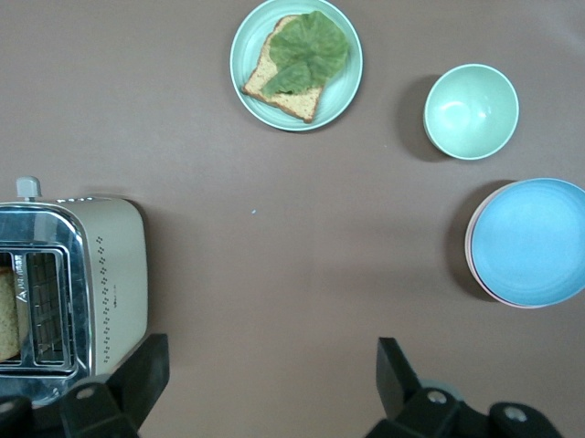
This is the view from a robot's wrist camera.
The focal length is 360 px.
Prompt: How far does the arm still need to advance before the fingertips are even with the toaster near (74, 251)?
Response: 24.6 centimeters

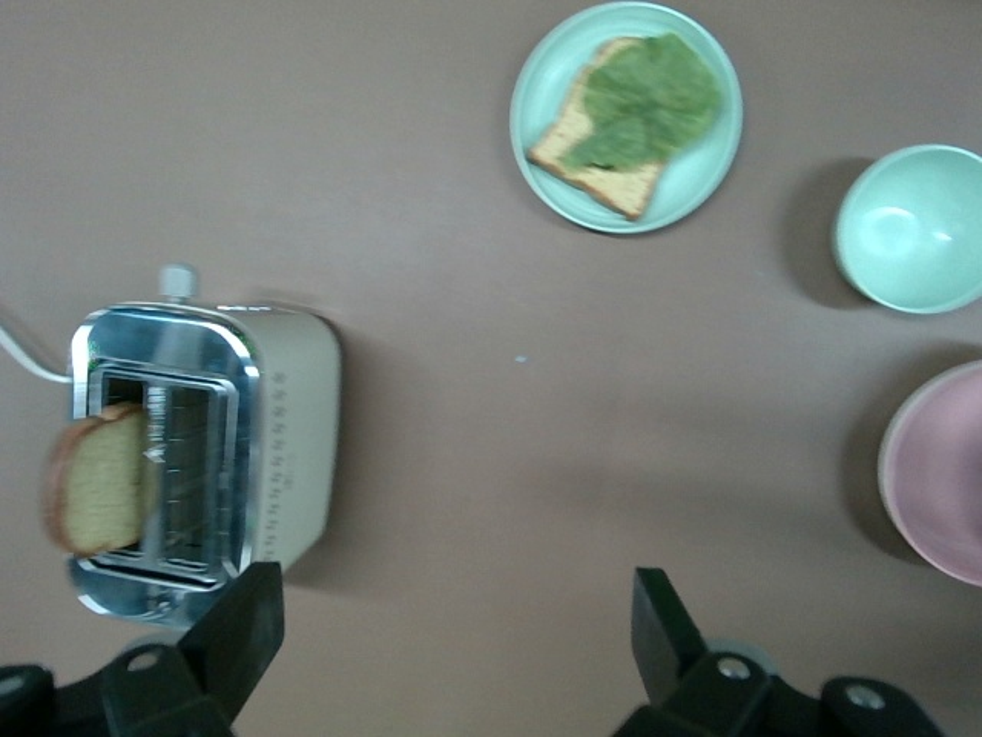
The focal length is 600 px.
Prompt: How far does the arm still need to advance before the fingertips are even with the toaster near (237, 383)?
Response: 26.8 centimeters

